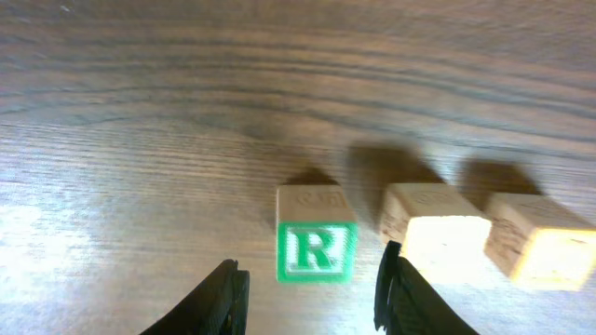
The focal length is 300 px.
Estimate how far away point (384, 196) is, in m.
0.144
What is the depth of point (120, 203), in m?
0.138
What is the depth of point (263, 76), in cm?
11.9
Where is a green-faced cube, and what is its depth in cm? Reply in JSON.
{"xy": [318, 227], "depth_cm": 11.3}
